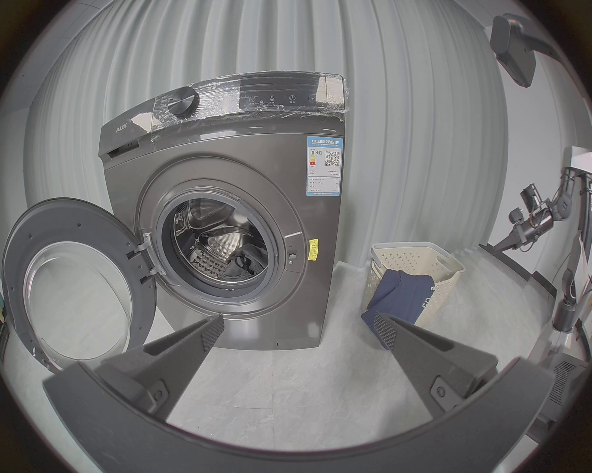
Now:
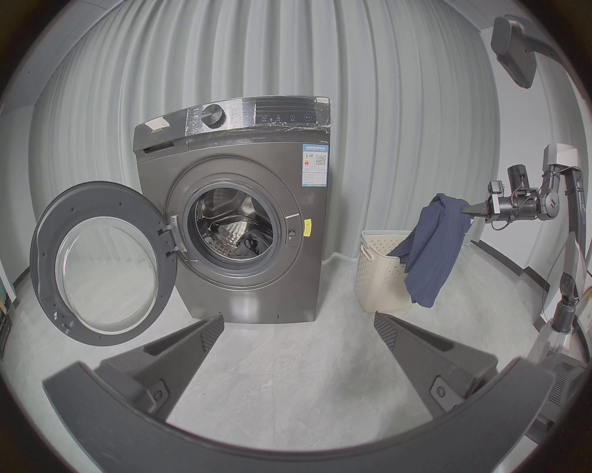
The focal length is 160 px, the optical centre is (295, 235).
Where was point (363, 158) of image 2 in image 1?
[373, 158]
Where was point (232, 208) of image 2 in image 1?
[223, 217]
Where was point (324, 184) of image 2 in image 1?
[336, 192]
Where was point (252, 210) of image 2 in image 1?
[246, 219]
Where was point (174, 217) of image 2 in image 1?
[147, 235]
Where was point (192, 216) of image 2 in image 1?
[169, 231]
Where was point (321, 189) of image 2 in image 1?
[332, 198]
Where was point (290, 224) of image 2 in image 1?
[290, 245]
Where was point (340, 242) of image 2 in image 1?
[346, 251]
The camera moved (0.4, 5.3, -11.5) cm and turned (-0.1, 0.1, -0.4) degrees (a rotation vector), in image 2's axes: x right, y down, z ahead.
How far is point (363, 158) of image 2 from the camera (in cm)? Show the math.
Match in image 1: (373, 158)
Lens distortion: too large to triangulate
Depth ≈ 88.8 cm
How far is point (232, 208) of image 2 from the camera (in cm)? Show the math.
Match in image 1: (223, 217)
Lens distortion: small
Without the rotation = (223, 217) rotated by (0.1, -0.1, 0.4) degrees = (223, 216)
Parallax in x = 223 − 232 = -9 px, too small to triangulate
Depth ≈ 73.0 cm
